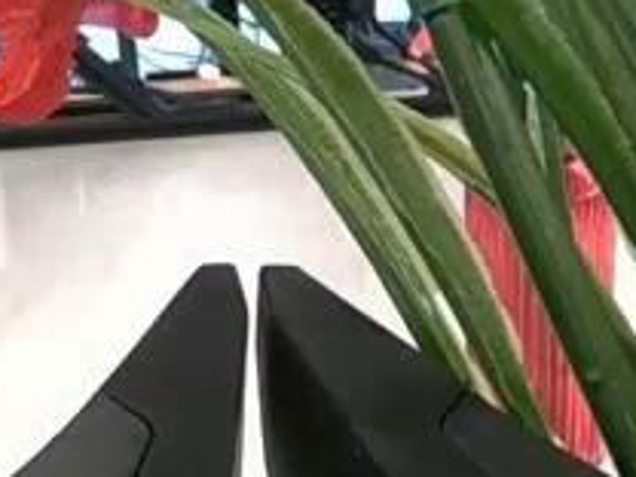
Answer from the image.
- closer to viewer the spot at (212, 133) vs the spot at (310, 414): spot at (310, 414)
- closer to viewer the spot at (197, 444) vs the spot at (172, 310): spot at (197, 444)
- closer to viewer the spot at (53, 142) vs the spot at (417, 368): spot at (417, 368)
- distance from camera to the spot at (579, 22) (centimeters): 9.2
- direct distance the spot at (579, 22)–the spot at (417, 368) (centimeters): 3.5
